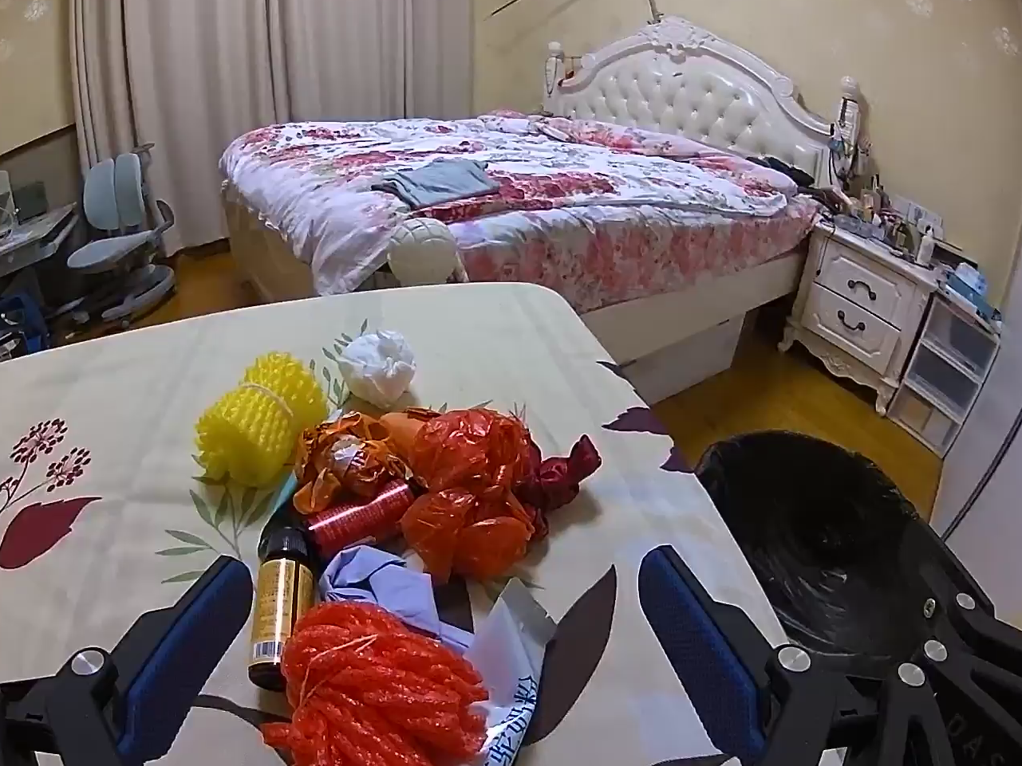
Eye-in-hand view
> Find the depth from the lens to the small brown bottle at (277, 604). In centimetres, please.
17.3 cm
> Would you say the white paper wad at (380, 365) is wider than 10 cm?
No
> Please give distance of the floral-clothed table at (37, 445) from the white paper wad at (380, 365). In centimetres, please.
27.9 cm
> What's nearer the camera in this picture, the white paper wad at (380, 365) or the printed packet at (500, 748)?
The printed packet
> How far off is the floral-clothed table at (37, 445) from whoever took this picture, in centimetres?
28.3 cm
